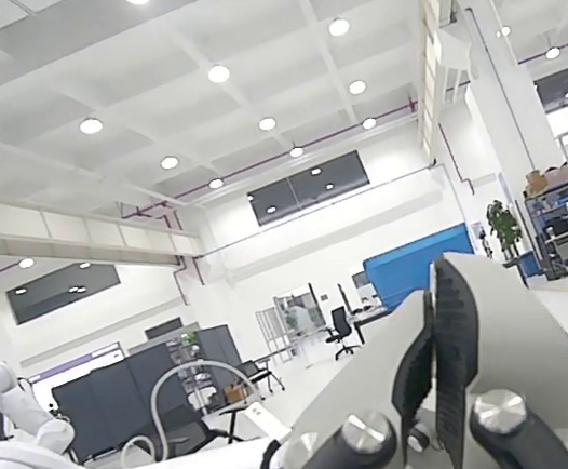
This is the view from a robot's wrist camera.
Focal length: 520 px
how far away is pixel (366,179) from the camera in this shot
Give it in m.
7.336
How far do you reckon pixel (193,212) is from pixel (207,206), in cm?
21.9
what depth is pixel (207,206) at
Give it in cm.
798.8
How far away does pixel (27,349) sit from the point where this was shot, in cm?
739.4
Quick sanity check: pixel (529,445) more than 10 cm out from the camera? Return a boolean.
false
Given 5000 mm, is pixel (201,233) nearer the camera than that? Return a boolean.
false
